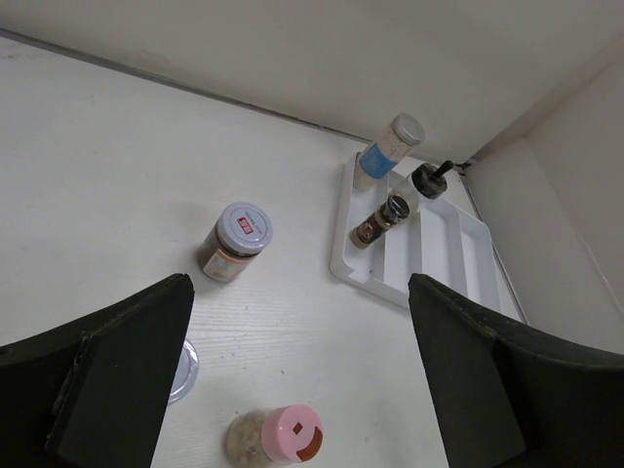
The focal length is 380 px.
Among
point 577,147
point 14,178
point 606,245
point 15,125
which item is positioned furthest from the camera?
point 577,147

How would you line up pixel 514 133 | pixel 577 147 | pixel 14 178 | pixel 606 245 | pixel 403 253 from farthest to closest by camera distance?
pixel 514 133 > pixel 577 147 > pixel 606 245 > pixel 403 253 > pixel 14 178

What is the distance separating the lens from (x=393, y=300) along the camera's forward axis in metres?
0.61

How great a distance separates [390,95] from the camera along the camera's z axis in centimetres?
73.1

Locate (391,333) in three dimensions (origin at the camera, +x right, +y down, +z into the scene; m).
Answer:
(0.118, 0.144, 0.584)

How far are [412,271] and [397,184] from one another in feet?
0.63

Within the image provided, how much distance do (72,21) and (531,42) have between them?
0.74 meters

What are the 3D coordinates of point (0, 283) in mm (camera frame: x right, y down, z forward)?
(-297, 41, 357)

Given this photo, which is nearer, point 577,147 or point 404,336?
point 404,336

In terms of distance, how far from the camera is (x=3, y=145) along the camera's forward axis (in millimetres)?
417

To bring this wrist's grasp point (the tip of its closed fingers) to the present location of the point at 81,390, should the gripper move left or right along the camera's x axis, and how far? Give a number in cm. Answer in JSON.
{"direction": "left", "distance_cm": 4.2}

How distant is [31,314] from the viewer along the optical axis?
35.7cm

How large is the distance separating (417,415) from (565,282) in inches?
19.34

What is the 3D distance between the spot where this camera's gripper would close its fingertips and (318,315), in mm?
391

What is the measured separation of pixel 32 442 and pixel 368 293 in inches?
21.64

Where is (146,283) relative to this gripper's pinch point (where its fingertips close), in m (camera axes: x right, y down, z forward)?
(-0.183, 0.033, 0.278)

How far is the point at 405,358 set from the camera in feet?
1.89

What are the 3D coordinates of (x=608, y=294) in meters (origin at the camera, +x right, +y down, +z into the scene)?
(0.573, 0.108, 0.734)

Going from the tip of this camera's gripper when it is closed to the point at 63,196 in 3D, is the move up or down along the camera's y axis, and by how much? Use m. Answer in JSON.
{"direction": "up", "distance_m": 0.065}

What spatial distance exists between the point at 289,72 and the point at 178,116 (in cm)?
20.0

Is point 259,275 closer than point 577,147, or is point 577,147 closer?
point 259,275

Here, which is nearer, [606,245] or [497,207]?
[606,245]

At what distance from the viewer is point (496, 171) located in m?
0.96

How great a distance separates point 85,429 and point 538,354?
9.2cm

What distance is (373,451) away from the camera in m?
0.47

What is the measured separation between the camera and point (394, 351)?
57.1cm

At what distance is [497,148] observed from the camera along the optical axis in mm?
966
